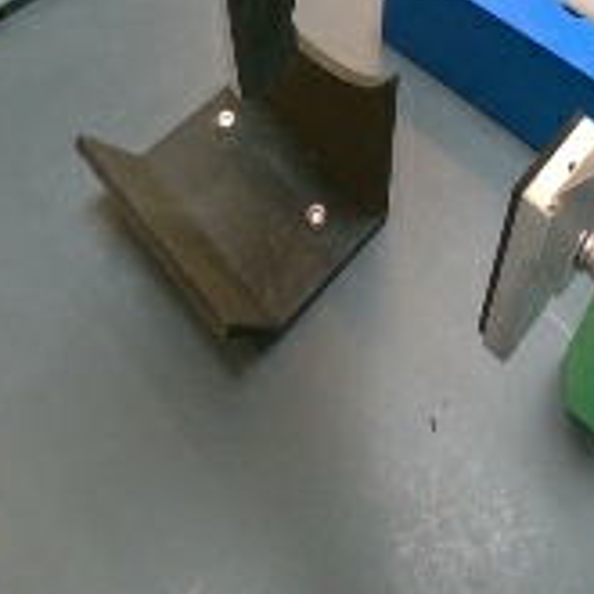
measured distance the dark fixture @ (239, 207) to the point at (509, 581):
19 cm.
the point at (297, 397) depth:
26 cm.
camera distance the point at (221, 246) minus the point at (426, 527):
6 cm.
